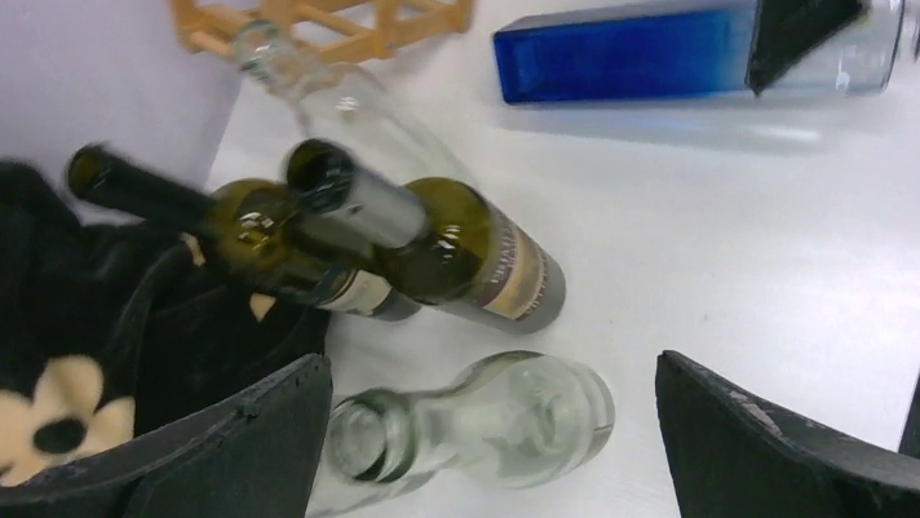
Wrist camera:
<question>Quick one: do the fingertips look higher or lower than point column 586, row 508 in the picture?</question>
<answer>The fingertips are higher in the picture.</answer>
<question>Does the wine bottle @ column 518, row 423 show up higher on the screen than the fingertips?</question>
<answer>No.</answer>
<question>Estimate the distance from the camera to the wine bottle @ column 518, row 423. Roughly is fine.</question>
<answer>About 269 mm from the camera.</answer>
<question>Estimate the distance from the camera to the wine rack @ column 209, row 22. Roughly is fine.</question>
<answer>About 448 mm from the camera.</answer>
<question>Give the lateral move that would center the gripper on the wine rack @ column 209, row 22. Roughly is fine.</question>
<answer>229 mm left, more or less.</answer>
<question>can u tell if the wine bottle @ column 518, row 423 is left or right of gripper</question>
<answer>My answer: right.</answer>
